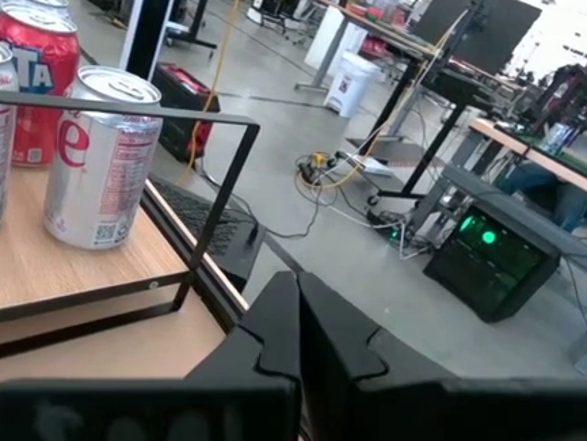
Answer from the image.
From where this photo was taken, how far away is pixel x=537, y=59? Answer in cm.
In camera coordinates, pixel x=537, y=59 has a depth of 455.7 centimeters.
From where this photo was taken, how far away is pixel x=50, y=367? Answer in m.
The depth of pixel x=50, y=367 is 0.282 meters.
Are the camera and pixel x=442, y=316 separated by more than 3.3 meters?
Nope
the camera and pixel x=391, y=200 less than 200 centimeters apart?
Nope
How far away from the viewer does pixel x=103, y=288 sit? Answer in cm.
Pixel x=103, y=288 lies at roughly 29.8 centimeters from the camera.
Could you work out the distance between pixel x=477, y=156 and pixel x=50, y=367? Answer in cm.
In the real scene, pixel x=477, y=156 and pixel x=50, y=367 are separated by 291.6 centimeters, point to point.
